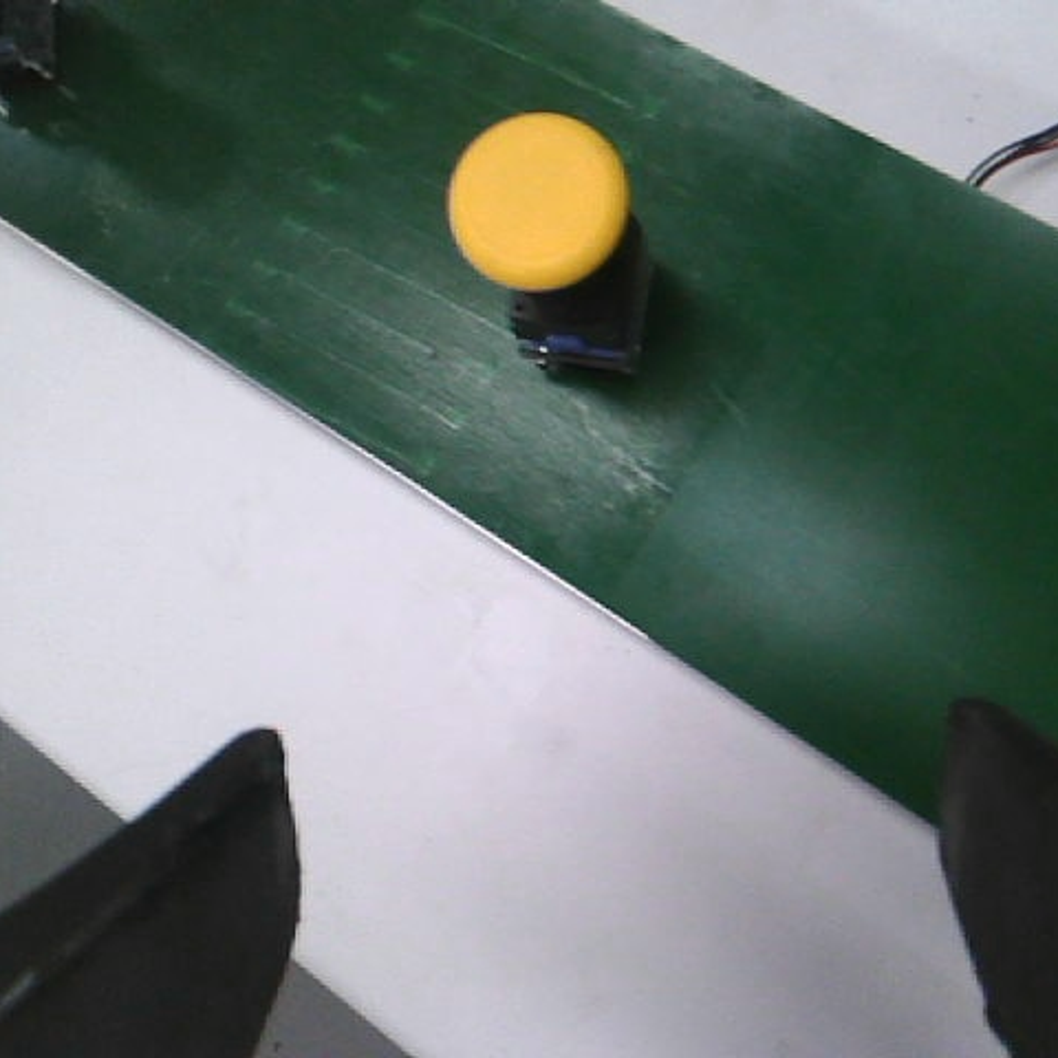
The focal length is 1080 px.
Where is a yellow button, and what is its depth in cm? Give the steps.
Location: (541, 197)
Edge pixels: (448, 201), (629, 201)
Apparent size = 629 - 448 = 181 px
True size ≈ 3.7 cm
Distance = focal length · true size / apparent size = 1080 · 3.7 / 181 = 22.1 cm
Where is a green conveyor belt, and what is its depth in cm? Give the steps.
Location: (929, 457)
Edge pixels: (565, 576), (803, 108)
Apparent size = √((803 - 565)² + (576 - 108)²) = 525 px
True size ≈ 14.3 cm
Distance = focal length · true size / apparent size = 1080 · 14.3 / 525 = 29.4 cm
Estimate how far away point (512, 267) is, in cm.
22.1
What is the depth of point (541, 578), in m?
0.359
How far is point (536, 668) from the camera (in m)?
0.354
